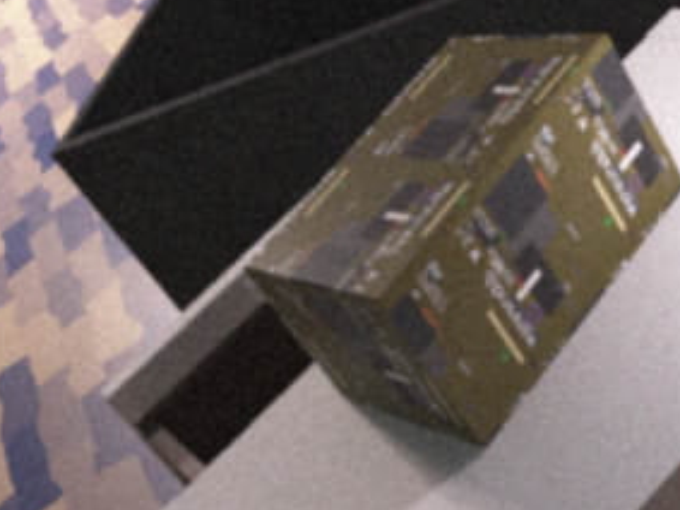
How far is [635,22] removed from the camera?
0.765 m

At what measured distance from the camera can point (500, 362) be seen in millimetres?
402

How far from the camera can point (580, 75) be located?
1.336ft

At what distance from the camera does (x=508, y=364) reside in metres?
0.404

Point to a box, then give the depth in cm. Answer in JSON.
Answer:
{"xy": [472, 229], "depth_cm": 38.7}

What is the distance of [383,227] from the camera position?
39.7 centimetres

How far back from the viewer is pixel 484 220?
0.390m
